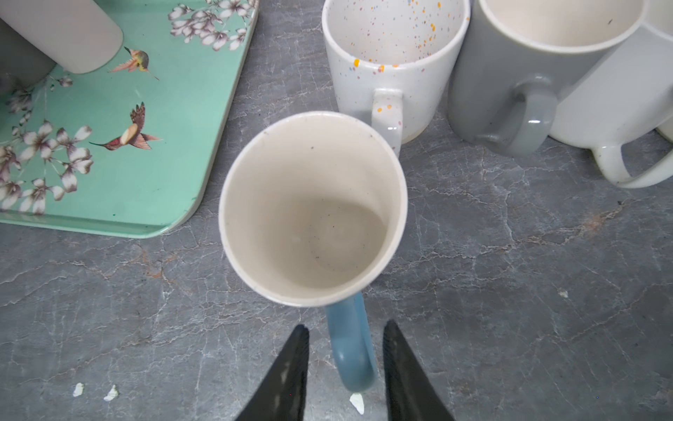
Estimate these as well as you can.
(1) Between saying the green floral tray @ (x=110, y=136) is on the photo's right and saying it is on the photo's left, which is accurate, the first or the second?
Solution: the second
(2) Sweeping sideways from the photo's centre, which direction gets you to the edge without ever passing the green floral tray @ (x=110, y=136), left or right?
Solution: right
